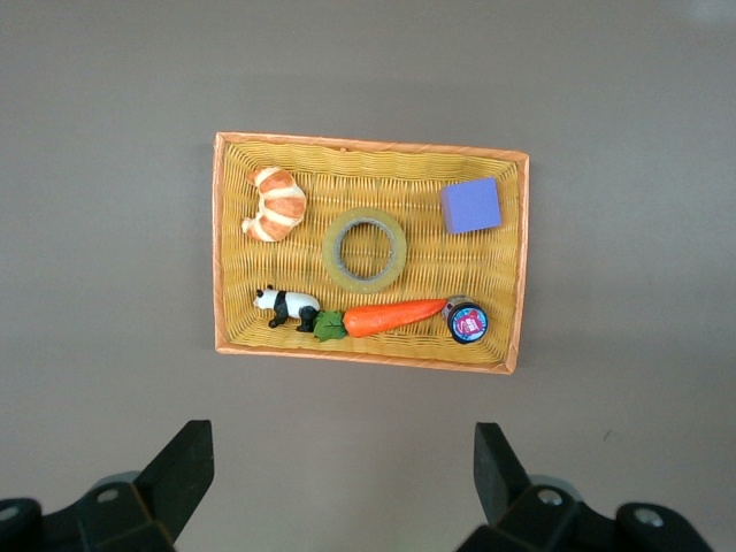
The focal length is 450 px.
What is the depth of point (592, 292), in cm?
62.9
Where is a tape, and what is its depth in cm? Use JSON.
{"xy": [363, 215], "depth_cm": 58.8}
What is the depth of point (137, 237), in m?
0.64
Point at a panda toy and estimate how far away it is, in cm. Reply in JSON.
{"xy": [290, 305], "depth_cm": 61.0}
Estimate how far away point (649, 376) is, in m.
0.64
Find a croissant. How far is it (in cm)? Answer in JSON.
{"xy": [282, 206], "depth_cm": 57.7}
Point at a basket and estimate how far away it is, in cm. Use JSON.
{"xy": [397, 178], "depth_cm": 61.6}
